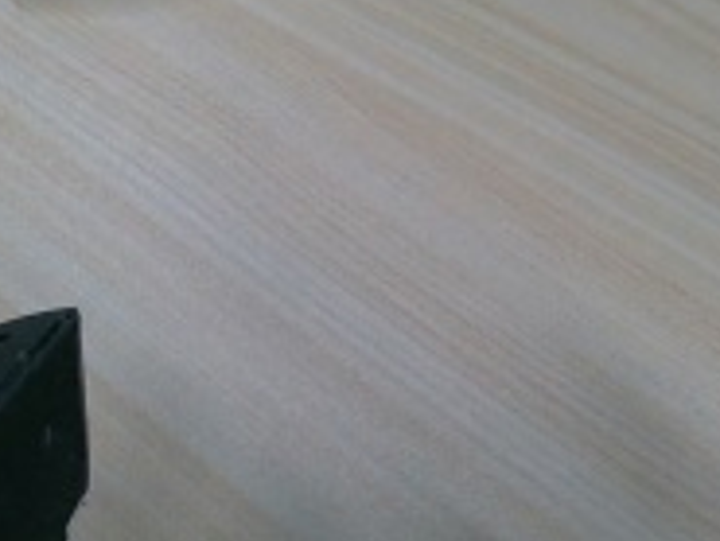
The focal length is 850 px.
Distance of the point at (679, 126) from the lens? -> 180 millimetres.
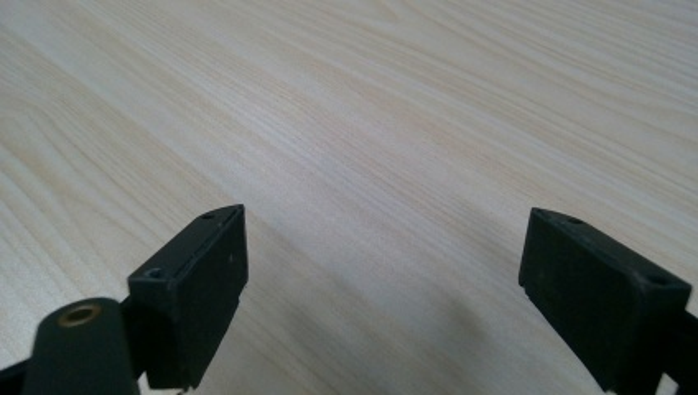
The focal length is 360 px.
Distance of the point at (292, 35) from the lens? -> 184 millimetres.
